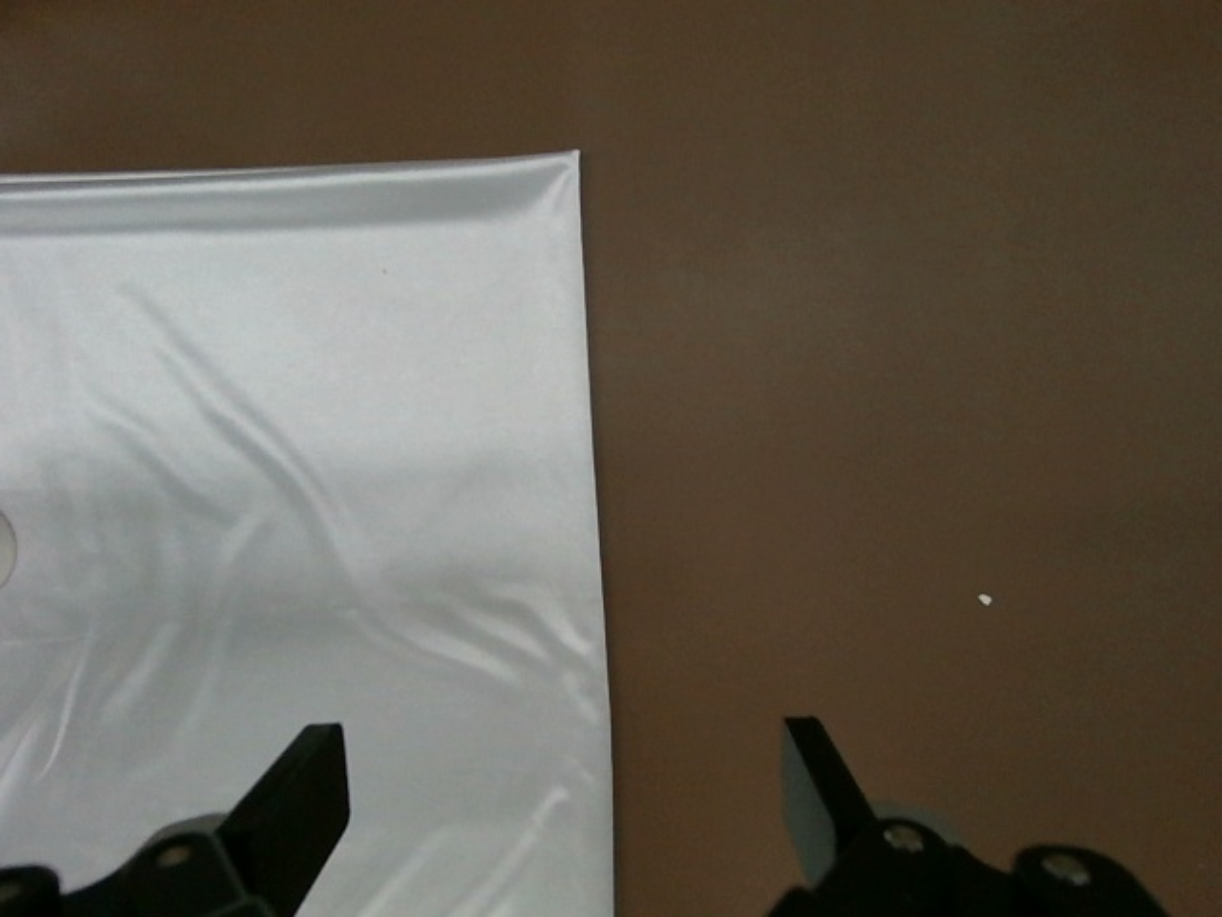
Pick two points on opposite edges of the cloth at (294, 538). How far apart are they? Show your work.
Actual span ≈ 45.1 cm
Endpoints: (17, 542), (596, 534)
Span in the image = √((596 - 17)² + (542 - 534)²) = 579 px
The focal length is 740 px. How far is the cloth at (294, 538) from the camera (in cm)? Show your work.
Distance from the camera = focal length · actual span / span in the image = 740 · 45.1 / 579 = 57.6 cm
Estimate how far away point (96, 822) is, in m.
0.598
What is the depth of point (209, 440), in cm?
56.3
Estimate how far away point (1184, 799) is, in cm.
59.7
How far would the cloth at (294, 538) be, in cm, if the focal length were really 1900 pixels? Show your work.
Distance from the camera = focal length · actual span / span in the image = 1900 · 45.1 / 579 = 148.0 cm
